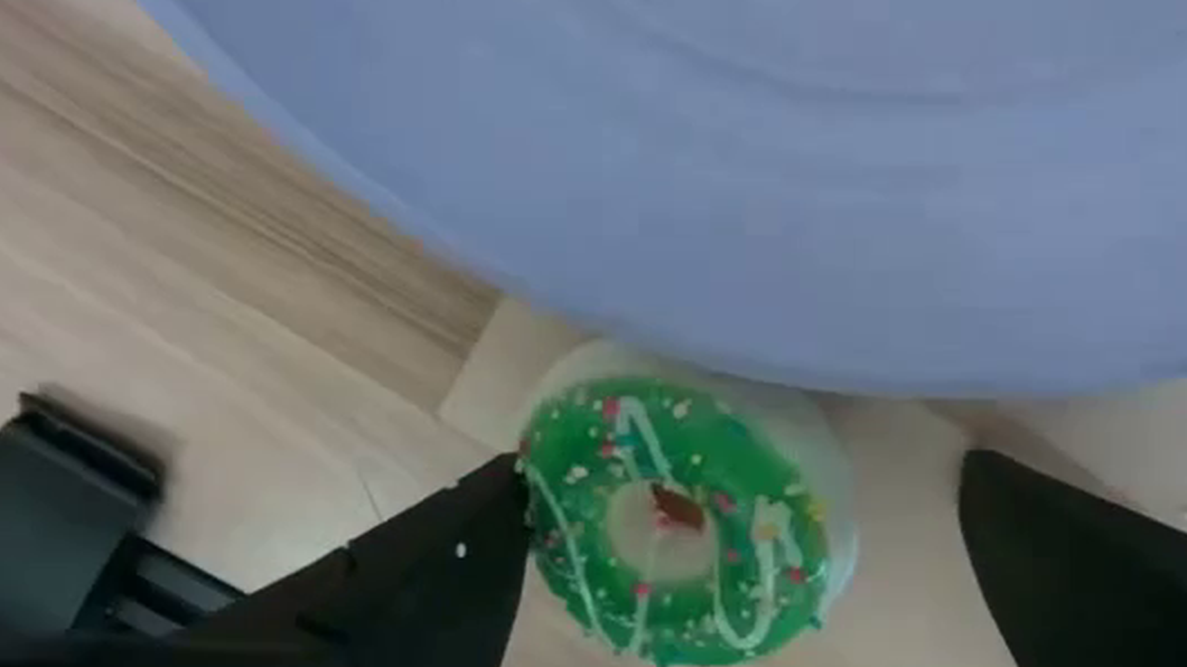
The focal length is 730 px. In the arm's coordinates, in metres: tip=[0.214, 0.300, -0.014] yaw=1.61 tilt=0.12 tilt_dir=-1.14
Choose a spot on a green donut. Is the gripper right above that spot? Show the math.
Green donut: at (673, 524)
Spot straight below the gripper: (746, 480)
Error right in the image ≈ -0.009 m
Error up in the image ≈ 0.001 m
Image right, in the arm's axes = (cos(yaw), sin(yaw)) = (cos(1.61), sin(1.61)) = (-0.039, 0.999)
Image up, in the arm's axes = (-sin(yaw), cos(yaw)) = (-0.999, -0.039)
Move = error right × image right + error up × image up = -0.009 × (-0.039, 0.999) + 0.001 × (-0.999, -0.039) = (-0.001, -0.009) m
Target = tip + move = (0.214, 0.300) + (-0.001, -0.009) = (0.213, 0.291) m
Length of the move = √((-0.001)² + (-0.009)²) = 0.009 m
Lined up (within 0.02 m)? 0.009 < 0.02, so yes
